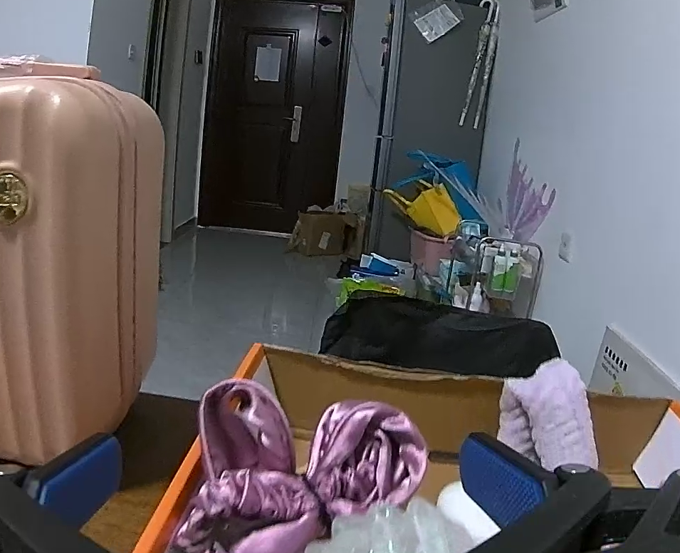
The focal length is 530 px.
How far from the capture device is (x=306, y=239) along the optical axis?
4103mm

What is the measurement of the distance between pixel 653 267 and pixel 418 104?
6.088 ft

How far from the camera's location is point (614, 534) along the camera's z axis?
0.084 meters

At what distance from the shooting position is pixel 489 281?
1793 mm

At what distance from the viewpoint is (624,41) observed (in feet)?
4.248

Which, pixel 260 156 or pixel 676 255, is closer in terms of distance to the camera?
pixel 676 255

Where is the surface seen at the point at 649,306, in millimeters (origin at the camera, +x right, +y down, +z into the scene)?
(760, 63, 1149)

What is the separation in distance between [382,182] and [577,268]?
1.444 m

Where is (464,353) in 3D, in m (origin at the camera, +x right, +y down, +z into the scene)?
(0.257, 0.156, 1.068)

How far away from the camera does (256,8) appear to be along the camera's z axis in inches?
165.14

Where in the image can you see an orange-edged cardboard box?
(414, 385)

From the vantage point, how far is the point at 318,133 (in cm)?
451.1

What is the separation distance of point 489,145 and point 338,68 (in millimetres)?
2174

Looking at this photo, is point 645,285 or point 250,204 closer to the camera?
point 645,285

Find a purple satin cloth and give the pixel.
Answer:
(295, 479)

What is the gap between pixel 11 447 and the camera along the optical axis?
0.269 m

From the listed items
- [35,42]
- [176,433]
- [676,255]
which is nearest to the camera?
[176,433]

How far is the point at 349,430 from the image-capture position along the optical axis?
0.214m

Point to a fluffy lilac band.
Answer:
(552, 422)

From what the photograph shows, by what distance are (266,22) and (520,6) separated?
2663mm
